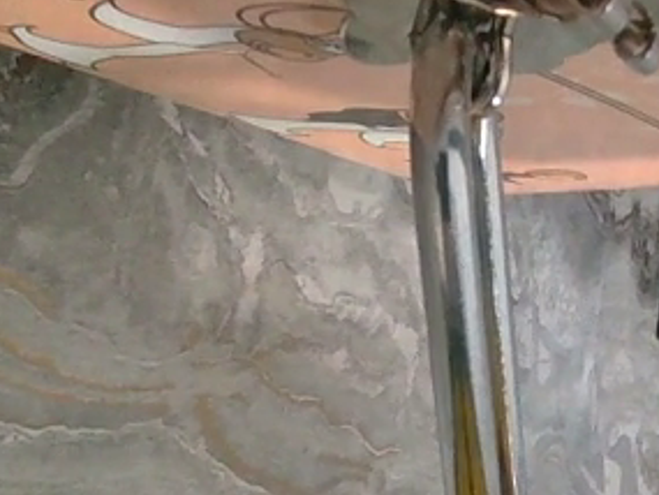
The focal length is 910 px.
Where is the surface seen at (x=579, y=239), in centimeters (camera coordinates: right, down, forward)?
(8.7, -0.3, 31.0)

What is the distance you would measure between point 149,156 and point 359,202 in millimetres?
59

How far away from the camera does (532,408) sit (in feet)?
0.93

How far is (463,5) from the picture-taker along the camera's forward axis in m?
0.07

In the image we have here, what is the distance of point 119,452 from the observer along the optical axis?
145mm

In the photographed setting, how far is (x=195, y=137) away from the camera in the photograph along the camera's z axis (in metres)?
0.15

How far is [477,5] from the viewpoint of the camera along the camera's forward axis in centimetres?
6.7

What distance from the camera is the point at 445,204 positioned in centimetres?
6.6

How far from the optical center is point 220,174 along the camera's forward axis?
16.0 cm

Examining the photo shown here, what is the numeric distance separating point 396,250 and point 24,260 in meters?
0.10

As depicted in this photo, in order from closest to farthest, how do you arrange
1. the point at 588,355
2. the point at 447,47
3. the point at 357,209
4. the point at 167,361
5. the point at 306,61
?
the point at 447,47
the point at 306,61
the point at 167,361
the point at 357,209
the point at 588,355

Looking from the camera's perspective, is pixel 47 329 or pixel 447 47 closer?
pixel 447 47

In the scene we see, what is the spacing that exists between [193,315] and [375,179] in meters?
0.06

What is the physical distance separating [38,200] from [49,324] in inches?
0.68

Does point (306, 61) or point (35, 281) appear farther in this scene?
point (35, 281)

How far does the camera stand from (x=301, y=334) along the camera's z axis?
0.596 ft

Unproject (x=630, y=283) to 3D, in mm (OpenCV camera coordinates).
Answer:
(125, 15, 367)

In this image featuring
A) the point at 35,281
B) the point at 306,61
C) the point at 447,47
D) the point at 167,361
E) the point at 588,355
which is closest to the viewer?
the point at 447,47

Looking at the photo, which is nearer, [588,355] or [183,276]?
[183,276]

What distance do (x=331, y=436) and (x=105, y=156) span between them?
81 mm

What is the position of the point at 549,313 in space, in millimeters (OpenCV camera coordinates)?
(72, 22, 292)

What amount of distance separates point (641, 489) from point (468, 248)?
385 mm

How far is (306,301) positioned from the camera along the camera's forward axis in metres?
0.18
